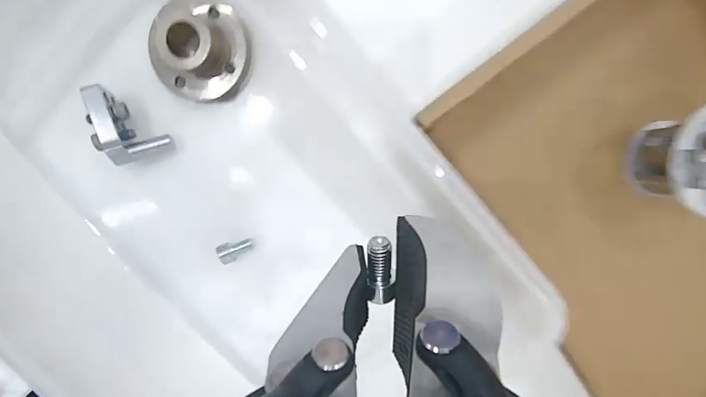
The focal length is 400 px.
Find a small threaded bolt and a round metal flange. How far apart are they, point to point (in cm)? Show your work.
Small threaded bolt: at (378, 250), depth ≈ 11.4 cm
Round metal flange: at (196, 39), depth ≈ 21.6 cm
Gap across the image ≈ 15.3 cm
Depth gap = 21.6 - 11.4 = 10.2 cm
Distance = √(gap across the image² + depth gap²) = √(15.3² + 10.2²) = 18.4 cm
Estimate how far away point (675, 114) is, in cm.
23.5
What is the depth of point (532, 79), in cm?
23.1
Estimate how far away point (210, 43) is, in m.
0.207
